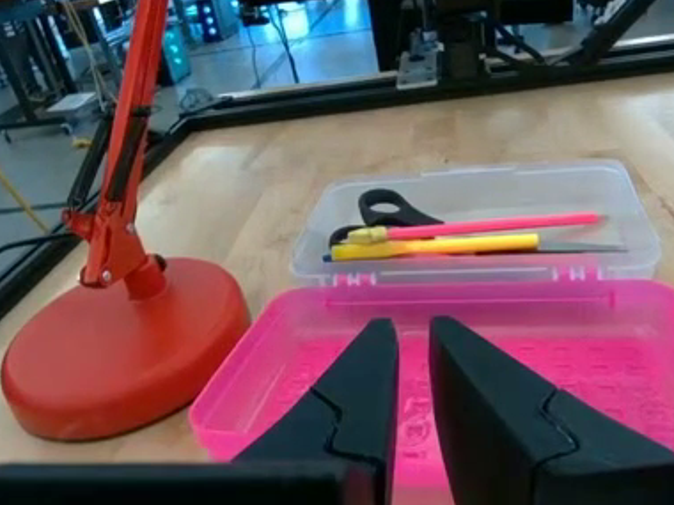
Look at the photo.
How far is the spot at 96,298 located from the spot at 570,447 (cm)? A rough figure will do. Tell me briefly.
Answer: approx 37 cm
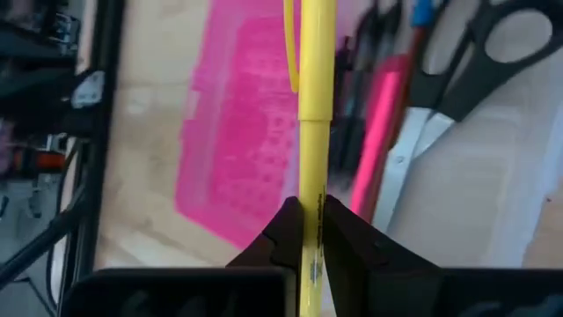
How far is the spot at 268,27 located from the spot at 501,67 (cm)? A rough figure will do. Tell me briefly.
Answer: approx 22 cm
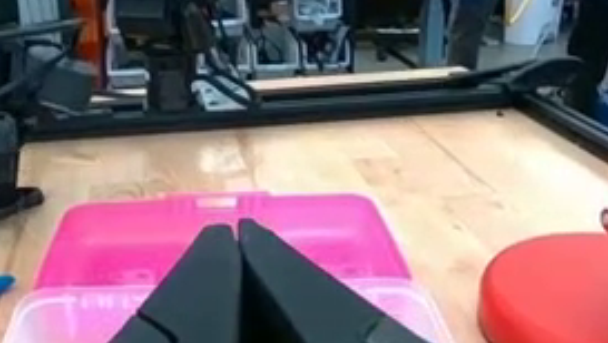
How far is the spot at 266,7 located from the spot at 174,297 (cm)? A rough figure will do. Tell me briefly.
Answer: approx 221 cm
